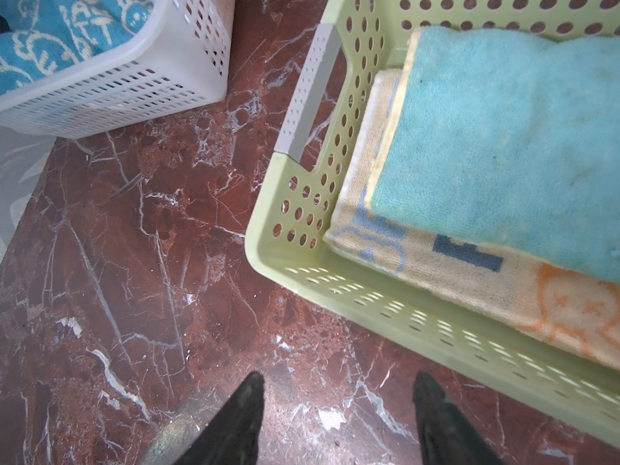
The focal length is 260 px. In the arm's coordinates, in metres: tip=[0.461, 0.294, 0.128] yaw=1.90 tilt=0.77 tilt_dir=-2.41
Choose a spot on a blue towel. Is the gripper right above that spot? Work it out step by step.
Blue towel: at (550, 155)
Spot straight below the gripper: (386, 339)
Error right in the picture ≈ 0.106 m
Error up in the picture ≈ 0.103 m
Picture right, in the arm's axes = (cos(yaw), sin(yaw)) = (cos(1.90), sin(1.90)) = (-0.323, 0.946)
Picture up, in the arm's axes = (-sin(yaw), cos(yaw)) = (-0.946, -0.323)
Move = error right * picture right + error up * picture up = 0.106 * (-0.323, 0.946) + 0.103 * (-0.946, -0.323) = (-0.132, 0.067) m
Target = tip + move = (0.461, 0.294) + (-0.132, 0.067) = (0.329, 0.361) m
Distance to move = sqrt((-0.132)^2 + 0.067^2) = 0.148 m
Lined up (within 0.02 m)? 0.148 >= 0.02, so no
